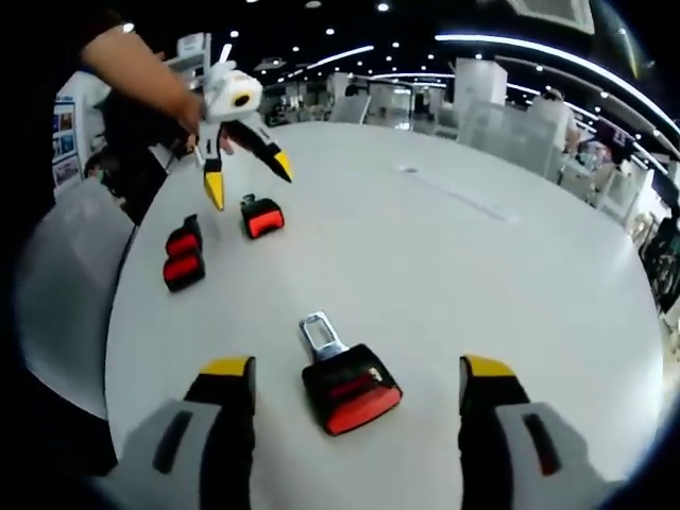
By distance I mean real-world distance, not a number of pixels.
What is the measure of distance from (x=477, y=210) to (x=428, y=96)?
237.55 inches

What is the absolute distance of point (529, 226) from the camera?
294mm

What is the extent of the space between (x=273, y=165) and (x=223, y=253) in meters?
0.136

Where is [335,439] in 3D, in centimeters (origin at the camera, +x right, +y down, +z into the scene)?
(-0.8, 11.2, 10.6)

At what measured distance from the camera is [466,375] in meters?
0.076

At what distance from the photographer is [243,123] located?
0.240 metres

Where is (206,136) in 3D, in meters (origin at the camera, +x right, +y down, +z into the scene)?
(-0.179, -0.157, 0.211)

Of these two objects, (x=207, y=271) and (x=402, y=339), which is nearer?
(x=402, y=339)

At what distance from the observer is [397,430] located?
10.9 cm

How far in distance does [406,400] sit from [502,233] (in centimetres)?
27.5

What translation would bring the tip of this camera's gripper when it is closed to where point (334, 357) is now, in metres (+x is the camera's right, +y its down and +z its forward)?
(-0.012, -0.001, 0.004)

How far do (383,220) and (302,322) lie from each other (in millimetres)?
183

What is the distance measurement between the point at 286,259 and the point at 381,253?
10.5 centimetres

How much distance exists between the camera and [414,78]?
14.491ft

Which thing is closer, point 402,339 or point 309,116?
point 402,339

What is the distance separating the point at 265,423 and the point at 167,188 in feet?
2.593

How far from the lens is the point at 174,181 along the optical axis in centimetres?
60.8

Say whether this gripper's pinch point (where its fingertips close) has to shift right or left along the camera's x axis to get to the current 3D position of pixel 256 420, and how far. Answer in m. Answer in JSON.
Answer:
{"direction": "left", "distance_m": 0.065}

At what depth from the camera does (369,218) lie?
303 millimetres

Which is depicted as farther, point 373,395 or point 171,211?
point 171,211

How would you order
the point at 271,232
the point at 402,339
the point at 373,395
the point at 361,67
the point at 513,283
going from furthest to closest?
the point at 361,67 → the point at 271,232 → the point at 513,283 → the point at 402,339 → the point at 373,395

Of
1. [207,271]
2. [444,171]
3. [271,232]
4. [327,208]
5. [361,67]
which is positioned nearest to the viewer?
[207,271]

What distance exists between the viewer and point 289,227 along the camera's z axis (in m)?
0.290

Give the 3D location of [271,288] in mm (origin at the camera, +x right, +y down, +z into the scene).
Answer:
(-74, 28, 207)

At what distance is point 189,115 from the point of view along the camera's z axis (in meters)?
0.199

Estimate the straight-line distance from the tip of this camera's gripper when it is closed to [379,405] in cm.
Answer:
3.1

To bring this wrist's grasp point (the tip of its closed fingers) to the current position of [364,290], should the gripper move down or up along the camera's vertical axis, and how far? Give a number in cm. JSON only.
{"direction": "up", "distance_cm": 3.4}
